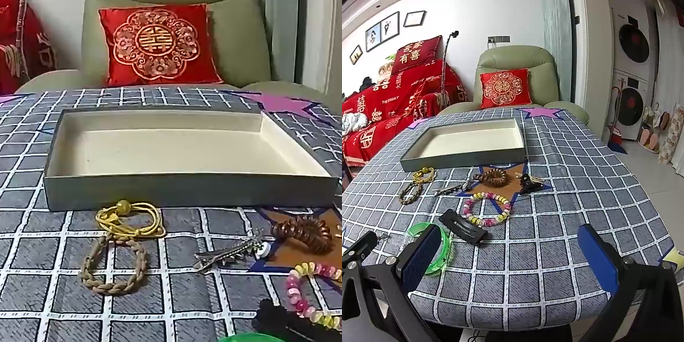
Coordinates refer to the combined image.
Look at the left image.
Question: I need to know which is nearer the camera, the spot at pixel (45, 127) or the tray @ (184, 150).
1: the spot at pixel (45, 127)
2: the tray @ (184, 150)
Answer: 2

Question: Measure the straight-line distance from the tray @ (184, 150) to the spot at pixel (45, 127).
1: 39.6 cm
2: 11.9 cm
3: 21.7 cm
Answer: 3

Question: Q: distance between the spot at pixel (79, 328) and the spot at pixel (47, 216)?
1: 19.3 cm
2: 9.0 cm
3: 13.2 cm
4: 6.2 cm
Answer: 3

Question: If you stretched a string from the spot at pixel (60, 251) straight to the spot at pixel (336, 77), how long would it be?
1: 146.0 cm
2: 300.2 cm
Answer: 1

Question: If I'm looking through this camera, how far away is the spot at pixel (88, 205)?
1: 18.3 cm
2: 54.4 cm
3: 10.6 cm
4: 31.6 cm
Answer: 4

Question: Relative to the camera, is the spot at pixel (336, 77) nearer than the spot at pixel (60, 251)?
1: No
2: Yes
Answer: 1

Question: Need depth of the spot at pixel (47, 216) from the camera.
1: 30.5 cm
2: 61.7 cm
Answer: 1

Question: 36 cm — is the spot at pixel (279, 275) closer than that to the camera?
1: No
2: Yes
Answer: 2

